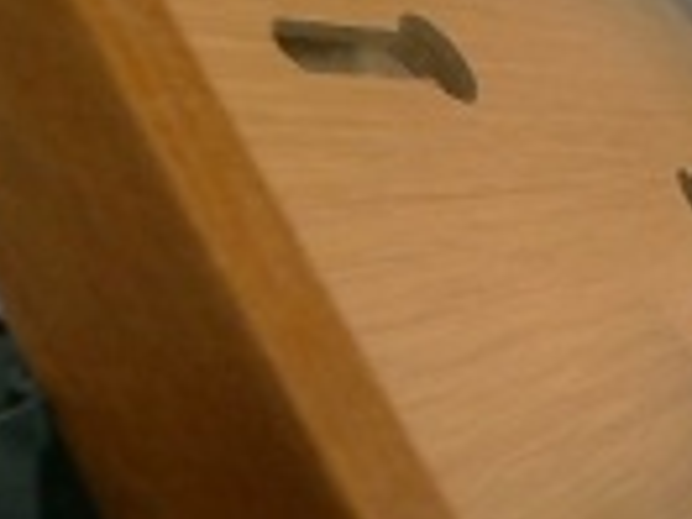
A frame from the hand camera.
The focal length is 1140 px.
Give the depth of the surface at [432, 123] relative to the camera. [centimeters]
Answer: 9.5 cm
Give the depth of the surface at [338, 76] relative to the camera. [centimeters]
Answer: 8.9 cm
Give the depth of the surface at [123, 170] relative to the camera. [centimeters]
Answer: 7.0 cm
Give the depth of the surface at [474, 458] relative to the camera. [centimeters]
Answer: 7.4 cm
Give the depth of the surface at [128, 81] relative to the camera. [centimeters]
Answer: 7.0 cm
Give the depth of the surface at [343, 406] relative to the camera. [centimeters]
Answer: 6.8 cm
